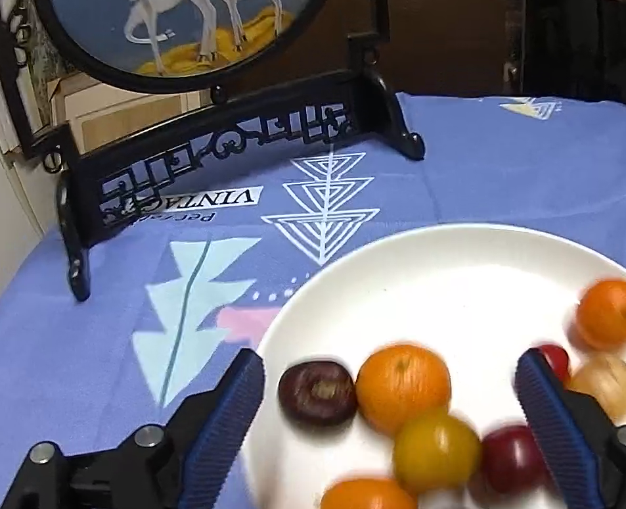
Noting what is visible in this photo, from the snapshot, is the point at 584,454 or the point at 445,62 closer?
the point at 584,454

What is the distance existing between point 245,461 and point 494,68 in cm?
115.4

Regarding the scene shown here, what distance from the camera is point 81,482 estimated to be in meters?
0.069

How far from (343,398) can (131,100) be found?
120.1 centimetres

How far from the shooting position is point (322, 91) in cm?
42.0

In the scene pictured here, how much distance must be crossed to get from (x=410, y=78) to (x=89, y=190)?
942 mm

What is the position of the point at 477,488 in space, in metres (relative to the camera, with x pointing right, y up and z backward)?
(0.073, -0.113, -0.157)

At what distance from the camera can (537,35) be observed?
84.3cm

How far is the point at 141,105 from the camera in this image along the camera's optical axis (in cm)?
109.9

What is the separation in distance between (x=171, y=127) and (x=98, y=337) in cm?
20.5

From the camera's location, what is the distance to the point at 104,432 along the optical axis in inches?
8.60

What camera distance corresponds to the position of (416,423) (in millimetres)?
148

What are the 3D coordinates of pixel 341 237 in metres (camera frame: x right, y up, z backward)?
(0.023, 0.014, -0.333)

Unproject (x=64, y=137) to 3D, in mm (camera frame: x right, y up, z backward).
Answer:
(-241, 106, -318)

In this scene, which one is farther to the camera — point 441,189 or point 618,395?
point 441,189

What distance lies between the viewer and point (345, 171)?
42.5 centimetres

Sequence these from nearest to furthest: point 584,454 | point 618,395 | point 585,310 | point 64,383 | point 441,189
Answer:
point 584,454 < point 618,395 < point 585,310 < point 64,383 < point 441,189

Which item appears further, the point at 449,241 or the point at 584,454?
the point at 449,241

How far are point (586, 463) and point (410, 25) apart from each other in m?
1.132

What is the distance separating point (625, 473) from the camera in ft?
0.174

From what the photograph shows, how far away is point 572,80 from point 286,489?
1190 mm

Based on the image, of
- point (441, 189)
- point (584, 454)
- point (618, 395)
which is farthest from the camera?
point (441, 189)

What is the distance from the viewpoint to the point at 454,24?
0.926 meters
